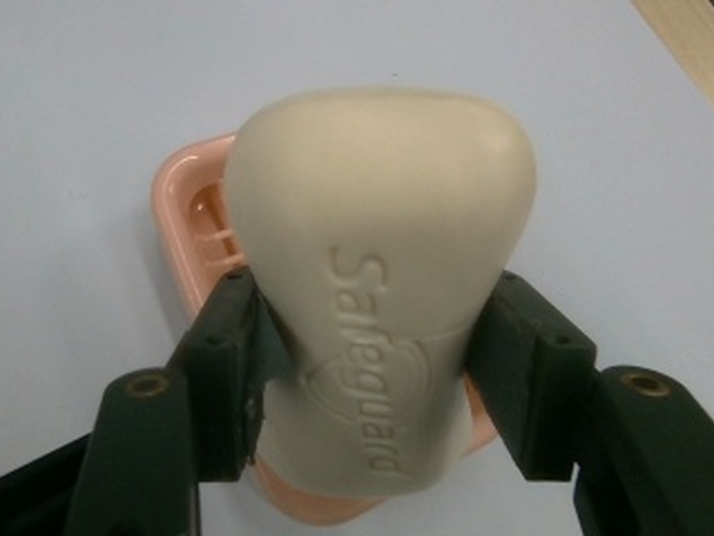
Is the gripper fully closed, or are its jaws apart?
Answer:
Its jaws are apart, with the cream-coloured object between them.
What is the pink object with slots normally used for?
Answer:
It is normally used to hold a bar of soap and let water drain off it.
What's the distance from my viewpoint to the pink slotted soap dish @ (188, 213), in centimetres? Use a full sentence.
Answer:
The pink slotted soap dish @ (188, 213) appears at a camera distance of 15.3cm.
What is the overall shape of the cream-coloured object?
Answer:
Rounded, with a narrower waist
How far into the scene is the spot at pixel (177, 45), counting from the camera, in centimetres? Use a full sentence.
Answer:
Measured from the camera, the spot at pixel (177, 45) is 19.4cm away.
